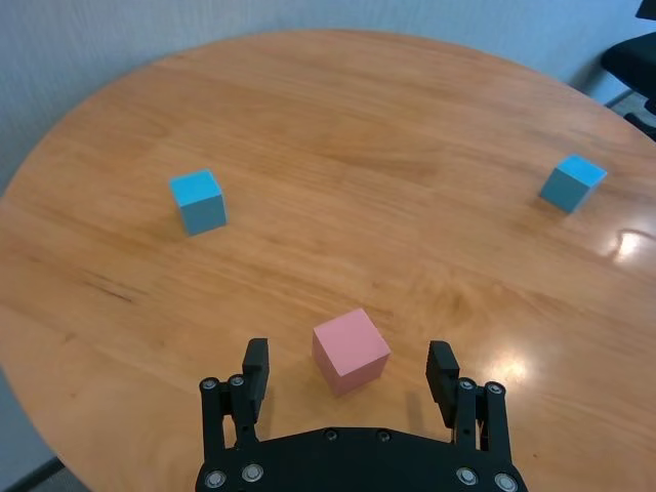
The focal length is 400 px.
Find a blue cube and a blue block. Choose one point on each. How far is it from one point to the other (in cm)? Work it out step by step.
Blue cube: at (572, 181), depth ≈ 31.3 cm
Blue block: at (197, 190), depth ≈ 27.9 cm
Offset across the image ≈ 28.3 cm
Depth offset = 31.3 - 27.9 = 3.4 cm
Distance = √(offset across the image² + depth offset²) = √(28.3² + 3.4²) = 28.5 cm
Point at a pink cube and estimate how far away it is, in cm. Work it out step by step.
Pixel: (350, 349)
Opposite edges: (318, 366), (381, 335)
Apparent size = √((381 - 318)² + (366 - 335)²) = 70 px
Actual size ≈ 3.8 cm
Depth = focal length · actual size / apparent size = 400 · 3.8 / 70 = 21.7 cm
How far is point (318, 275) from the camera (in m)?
0.274
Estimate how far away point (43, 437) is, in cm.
19.8
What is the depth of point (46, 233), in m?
0.286
